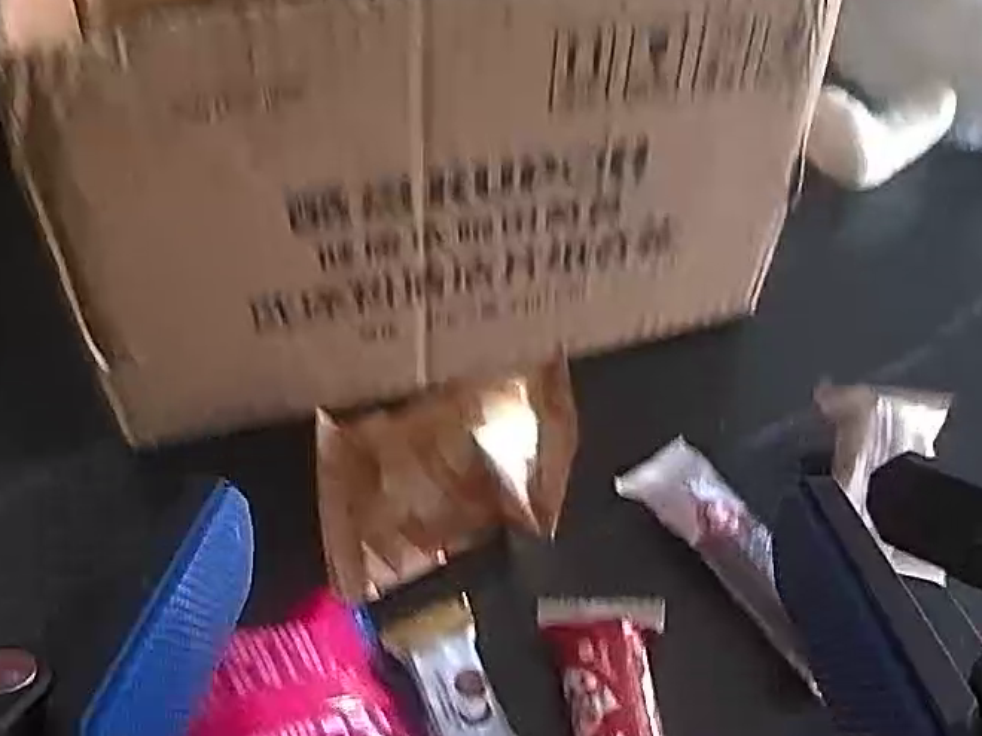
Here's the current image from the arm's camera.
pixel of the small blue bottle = not in frame
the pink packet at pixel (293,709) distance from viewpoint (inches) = 8
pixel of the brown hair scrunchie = not found
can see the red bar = Y
